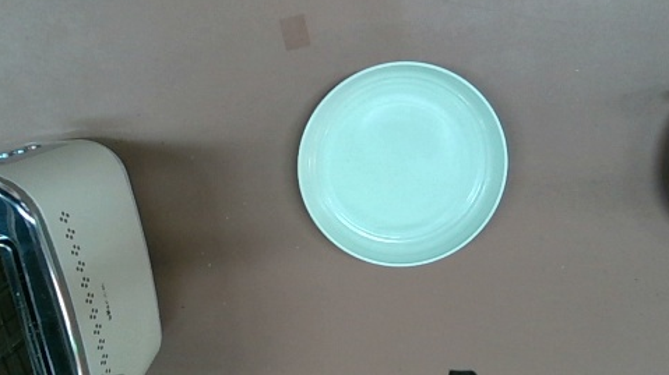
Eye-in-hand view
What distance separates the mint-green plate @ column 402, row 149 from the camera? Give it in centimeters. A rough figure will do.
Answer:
Maybe 53 centimeters.
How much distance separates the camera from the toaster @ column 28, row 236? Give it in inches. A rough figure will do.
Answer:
It's 14 inches away.
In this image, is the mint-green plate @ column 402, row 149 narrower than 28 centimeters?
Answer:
Yes.
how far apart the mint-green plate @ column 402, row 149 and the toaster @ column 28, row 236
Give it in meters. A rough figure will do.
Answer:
Close to 0.33 meters.
